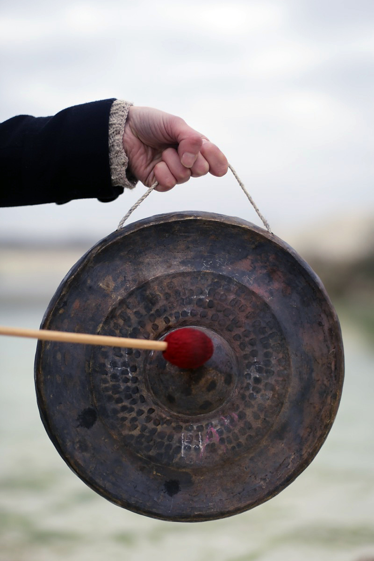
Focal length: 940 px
The distance from the camera to the knit cuff @ (x=118, y=145) is 0.931 m.
Measured point to point, the bronze gong @ (x=210, y=403) and the knit cuff @ (x=118, y=145) are 0.269 m apart.
From the viewpoint of this photo, the bronze gong @ (x=210, y=403) is 0.886 m away.
Between the spot at pixel (x=152, y=263) and the spot at pixel (x=298, y=395), the distance is 0.190 m.
The scene depth at the spot at pixel (x=152, y=263) is 0.909 m.
Relative to the camera, the spot at pixel (x=298, y=395) sits at a depth of 0.904 m.
The distance between the lens and the spot at pixel (x=124, y=246) is 0.910 m.
